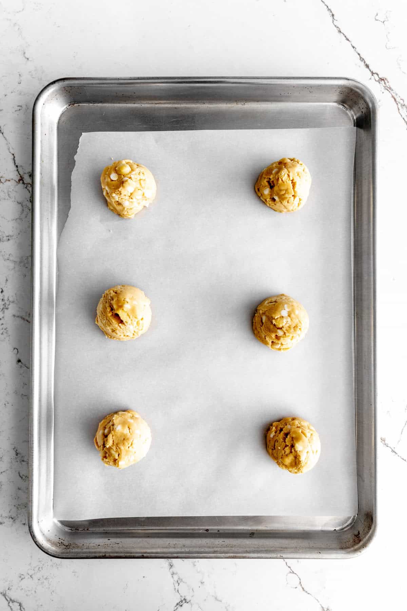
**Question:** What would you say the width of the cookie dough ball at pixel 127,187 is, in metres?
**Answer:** About 0.051 m.

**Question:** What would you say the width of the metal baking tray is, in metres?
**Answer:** About 0.324 m.

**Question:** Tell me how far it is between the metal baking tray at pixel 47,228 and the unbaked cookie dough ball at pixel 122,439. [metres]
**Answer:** About 0.211 m.

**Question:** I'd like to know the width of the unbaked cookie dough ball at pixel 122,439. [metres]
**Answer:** About 0.051 m.

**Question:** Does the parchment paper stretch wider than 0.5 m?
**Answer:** No.

